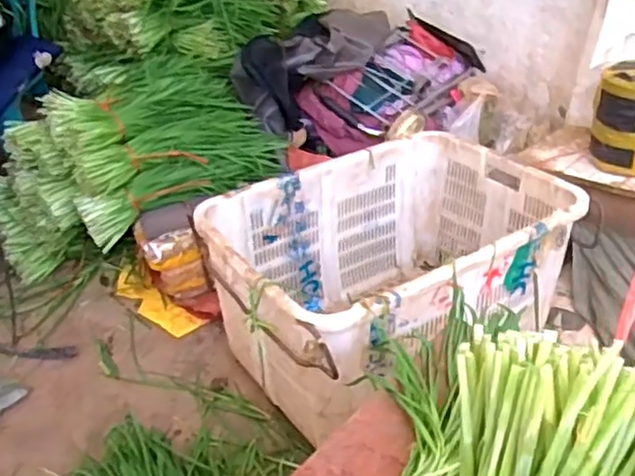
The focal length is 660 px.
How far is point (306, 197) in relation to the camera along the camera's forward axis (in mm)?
1442

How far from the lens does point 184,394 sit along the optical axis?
4.428 feet

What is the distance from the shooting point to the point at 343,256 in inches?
63.12

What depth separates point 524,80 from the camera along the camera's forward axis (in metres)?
2.065

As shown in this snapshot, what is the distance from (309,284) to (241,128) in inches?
18.28

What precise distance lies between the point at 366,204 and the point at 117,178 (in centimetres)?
57.8

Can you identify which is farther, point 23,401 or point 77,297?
point 77,297

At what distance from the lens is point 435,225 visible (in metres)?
1.685

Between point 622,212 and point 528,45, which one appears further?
point 528,45

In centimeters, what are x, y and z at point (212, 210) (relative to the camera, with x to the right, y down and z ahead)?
(-20.4, -5.3, 128.6)

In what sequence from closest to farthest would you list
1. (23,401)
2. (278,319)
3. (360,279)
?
1. (278,319)
2. (23,401)
3. (360,279)

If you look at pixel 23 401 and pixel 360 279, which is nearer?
pixel 23 401

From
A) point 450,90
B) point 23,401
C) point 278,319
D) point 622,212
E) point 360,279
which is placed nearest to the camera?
point 278,319

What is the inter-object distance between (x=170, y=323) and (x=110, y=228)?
0.260 m

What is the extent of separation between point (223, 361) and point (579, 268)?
2.806 ft

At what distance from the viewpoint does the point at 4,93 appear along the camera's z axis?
176.9 centimetres

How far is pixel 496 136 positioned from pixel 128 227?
39.52 inches

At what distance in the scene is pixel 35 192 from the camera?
1.583 metres

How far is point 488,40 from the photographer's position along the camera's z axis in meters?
2.087

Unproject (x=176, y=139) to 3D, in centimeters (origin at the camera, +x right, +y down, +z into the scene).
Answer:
(-33.2, -23.2, 155.2)

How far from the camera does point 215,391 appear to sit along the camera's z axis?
53.57 inches

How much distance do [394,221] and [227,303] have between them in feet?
1.609

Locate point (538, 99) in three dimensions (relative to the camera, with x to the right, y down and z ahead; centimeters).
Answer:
(69.0, -43.3, 205.5)
